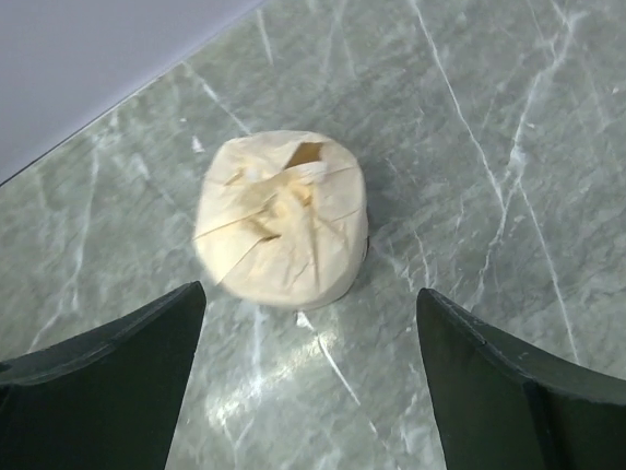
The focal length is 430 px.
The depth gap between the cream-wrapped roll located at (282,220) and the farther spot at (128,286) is 143mm.
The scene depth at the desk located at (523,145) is 367mm.
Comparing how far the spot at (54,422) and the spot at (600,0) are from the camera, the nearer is the spot at (54,422).
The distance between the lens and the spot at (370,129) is 394mm.
